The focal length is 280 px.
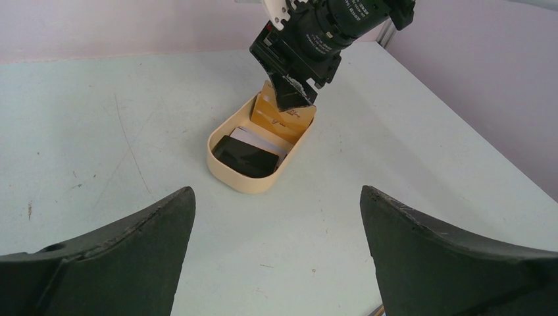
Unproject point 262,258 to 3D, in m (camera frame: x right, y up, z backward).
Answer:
(-0.021, -0.116, -0.329)

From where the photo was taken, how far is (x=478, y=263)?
6.1 centimetres

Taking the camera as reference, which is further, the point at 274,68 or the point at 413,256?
the point at 274,68

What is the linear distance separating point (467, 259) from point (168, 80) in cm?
50.0

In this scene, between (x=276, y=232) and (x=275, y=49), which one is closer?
(x=275, y=49)

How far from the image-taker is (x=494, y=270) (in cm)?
5.6

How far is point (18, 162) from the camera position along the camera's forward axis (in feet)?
1.081

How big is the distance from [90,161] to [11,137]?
0.325ft

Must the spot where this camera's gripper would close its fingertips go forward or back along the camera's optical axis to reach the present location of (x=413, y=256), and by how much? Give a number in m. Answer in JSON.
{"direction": "back", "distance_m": 0.059}

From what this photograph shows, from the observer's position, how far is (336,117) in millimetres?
528

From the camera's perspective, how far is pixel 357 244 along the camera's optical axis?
14.55 inches

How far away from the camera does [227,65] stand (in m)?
0.546

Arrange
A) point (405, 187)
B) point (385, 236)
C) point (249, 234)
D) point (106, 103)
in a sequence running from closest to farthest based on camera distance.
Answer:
1. point (385, 236)
2. point (249, 234)
3. point (106, 103)
4. point (405, 187)

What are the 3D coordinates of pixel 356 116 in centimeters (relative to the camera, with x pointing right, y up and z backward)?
(14.7, 8.3, -54.5)

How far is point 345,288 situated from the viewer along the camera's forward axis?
330 mm

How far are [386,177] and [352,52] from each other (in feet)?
1.258

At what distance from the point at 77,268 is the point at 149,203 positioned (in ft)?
0.975

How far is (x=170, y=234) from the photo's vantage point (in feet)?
0.376

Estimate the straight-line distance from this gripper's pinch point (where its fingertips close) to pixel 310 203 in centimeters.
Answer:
25.0

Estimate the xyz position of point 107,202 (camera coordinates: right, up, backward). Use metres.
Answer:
(-0.200, -0.050, -0.325)

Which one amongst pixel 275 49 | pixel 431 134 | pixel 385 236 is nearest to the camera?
pixel 385 236

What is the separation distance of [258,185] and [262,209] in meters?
0.033

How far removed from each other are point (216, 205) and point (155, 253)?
0.848 feet

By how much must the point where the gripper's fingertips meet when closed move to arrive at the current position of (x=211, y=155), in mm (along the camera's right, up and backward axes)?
(-83, 23, -196)

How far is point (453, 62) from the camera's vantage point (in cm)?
68.4

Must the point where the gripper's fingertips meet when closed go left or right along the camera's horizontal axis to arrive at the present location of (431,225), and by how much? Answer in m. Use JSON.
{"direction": "right", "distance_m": 0.050}

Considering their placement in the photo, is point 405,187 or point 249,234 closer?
point 249,234
